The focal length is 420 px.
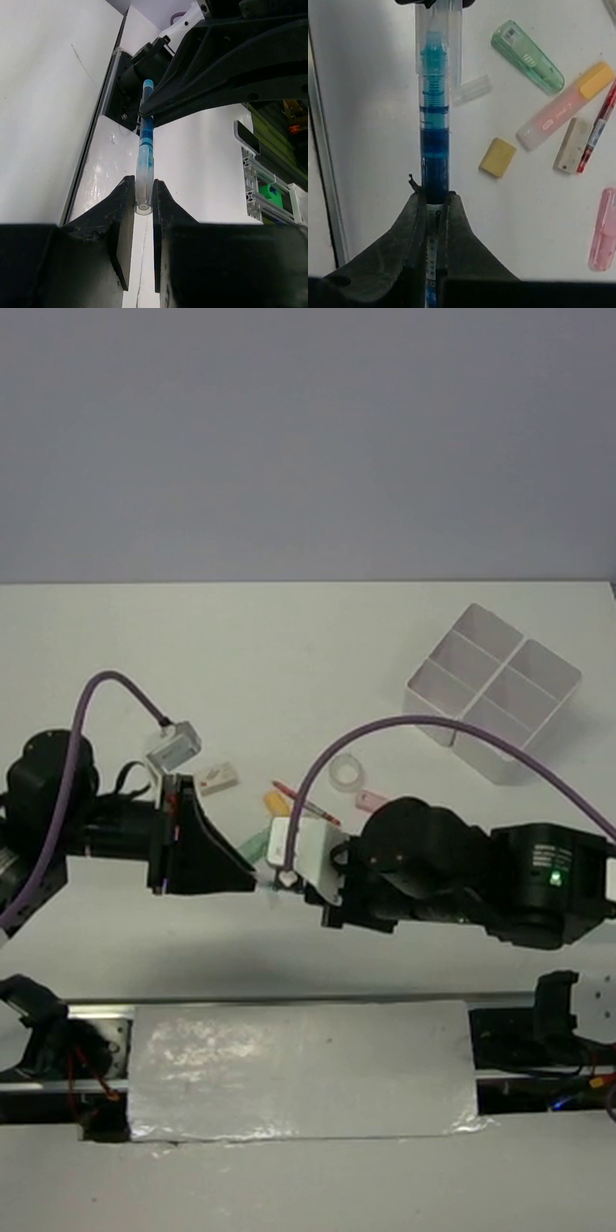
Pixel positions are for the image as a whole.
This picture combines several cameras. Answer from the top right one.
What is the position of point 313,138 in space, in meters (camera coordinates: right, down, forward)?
(-0.129, -0.013, 0.364)

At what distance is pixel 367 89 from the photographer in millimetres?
373

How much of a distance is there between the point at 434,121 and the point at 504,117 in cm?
27.7

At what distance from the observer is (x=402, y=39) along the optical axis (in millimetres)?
380

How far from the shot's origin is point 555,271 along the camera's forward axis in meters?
0.42

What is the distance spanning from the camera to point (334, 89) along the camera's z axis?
1.201ft

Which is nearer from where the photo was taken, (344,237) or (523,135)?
(344,237)

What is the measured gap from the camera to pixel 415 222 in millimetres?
112

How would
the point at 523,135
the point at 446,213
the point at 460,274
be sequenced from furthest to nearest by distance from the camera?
the point at 523,135 → the point at 446,213 → the point at 460,274

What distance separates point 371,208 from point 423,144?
0.25 metres

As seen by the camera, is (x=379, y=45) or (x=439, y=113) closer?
(x=439, y=113)

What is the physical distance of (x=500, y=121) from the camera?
406mm

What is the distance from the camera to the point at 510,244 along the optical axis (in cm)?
41.1

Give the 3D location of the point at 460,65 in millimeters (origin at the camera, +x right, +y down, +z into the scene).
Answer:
(-1, -82, 393)

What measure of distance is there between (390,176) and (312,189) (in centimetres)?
6.7

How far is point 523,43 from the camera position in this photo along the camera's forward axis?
397 millimetres
